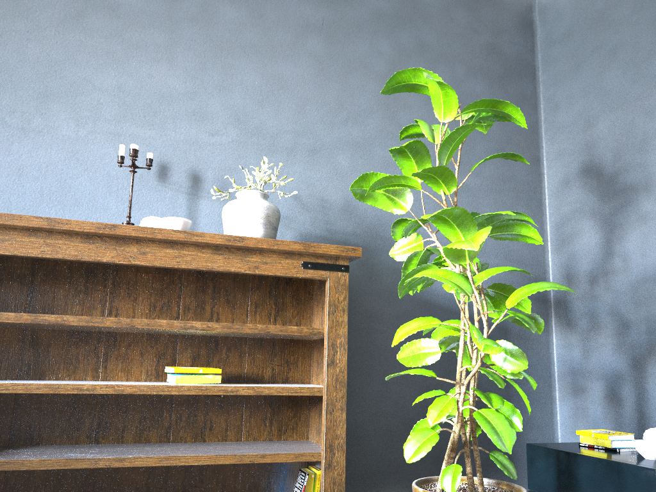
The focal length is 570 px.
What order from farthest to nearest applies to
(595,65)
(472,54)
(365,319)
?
1. (472,54)
2. (595,65)
3. (365,319)

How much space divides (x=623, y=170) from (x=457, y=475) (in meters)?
1.79

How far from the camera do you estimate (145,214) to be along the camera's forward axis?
2.51m

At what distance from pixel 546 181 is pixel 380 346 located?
4.64 ft

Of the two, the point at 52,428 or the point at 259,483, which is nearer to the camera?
the point at 52,428

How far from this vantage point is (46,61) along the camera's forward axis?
2.48 m

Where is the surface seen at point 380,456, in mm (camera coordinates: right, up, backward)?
(248, -944, -2663)

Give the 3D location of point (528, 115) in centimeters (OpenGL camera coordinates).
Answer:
(117, 82, -332)

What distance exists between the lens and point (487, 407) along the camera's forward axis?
2040mm

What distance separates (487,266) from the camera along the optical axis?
2.31 metres

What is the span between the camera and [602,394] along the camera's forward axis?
108 inches

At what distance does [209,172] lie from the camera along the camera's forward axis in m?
2.64

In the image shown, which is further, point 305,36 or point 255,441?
point 305,36

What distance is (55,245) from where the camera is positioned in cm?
197

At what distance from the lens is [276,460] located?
6.95 feet

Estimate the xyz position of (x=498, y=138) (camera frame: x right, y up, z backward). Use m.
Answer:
(0.97, 0.66, -3.22)

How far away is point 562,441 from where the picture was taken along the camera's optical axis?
298cm

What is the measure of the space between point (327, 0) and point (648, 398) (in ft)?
8.16

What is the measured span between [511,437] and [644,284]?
1.30m

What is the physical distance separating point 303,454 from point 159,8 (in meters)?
2.13

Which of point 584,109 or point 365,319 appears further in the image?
point 584,109

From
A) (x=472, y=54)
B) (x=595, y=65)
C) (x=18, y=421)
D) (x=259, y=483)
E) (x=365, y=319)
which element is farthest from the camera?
(x=472, y=54)

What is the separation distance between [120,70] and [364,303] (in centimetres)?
157
